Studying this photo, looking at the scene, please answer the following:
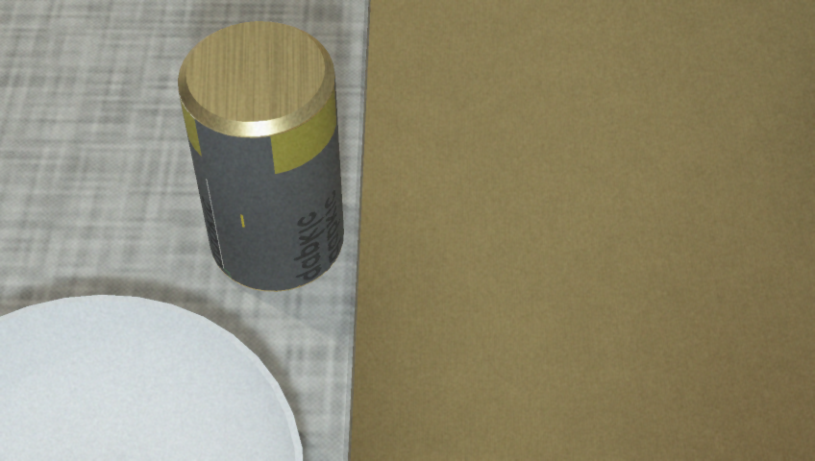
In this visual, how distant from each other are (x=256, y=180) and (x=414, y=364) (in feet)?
3.256

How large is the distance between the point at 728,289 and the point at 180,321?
3.752ft

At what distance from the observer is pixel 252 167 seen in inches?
20.79

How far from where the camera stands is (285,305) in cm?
60.4

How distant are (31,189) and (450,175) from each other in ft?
3.500

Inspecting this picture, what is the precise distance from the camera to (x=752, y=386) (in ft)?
4.899

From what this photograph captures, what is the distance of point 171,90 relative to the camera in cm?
68.6

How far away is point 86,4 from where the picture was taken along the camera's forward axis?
72.5cm

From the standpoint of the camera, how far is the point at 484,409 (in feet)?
4.830

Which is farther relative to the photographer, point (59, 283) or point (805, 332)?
point (805, 332)

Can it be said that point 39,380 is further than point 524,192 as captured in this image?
No

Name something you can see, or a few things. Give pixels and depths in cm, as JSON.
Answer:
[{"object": "can", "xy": [265, 153], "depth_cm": 52.1}]

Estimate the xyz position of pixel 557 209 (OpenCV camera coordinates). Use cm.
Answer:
(19.6, -2.7, 164.7)

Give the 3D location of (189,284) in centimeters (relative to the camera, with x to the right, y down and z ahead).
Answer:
(-10.5, 2.6, 61.0)

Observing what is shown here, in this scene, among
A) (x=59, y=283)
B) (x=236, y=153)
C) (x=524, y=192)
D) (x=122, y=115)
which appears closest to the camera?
(x=236, y=153)

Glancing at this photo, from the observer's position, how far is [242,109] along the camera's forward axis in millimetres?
515

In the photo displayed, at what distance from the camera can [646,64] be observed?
180.3 cm

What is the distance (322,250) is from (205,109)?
10.7 cm
